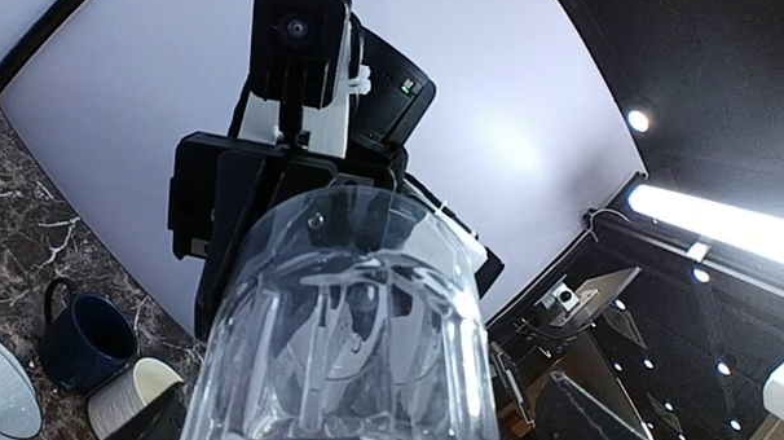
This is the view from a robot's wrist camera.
If the gripper shifted slightly left, as seen from its camera, would its distance to the dark navy mug become smaller or larger? -> Smaller
If the camera pans left, will the dark navy mug drift toward the middle of the frame? -> Yes
If this photo were flipped top to bottom, which half would the part of the bowl seen at [5, 395] appear in, right or left? -> Left
